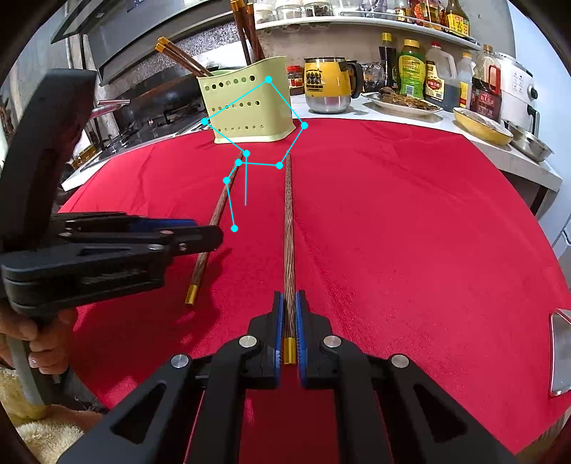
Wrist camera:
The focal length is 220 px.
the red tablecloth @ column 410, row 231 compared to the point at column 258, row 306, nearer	The point at column 258, row 306
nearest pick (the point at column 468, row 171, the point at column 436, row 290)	The point at column 436, row 290
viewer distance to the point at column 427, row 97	52.2 cm
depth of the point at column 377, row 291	13.0 cm
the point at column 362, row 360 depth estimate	6.7 cm
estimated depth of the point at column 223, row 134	33.8 cm
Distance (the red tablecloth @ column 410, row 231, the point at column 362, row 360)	12.8 cm
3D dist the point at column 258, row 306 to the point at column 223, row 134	32.2 cm
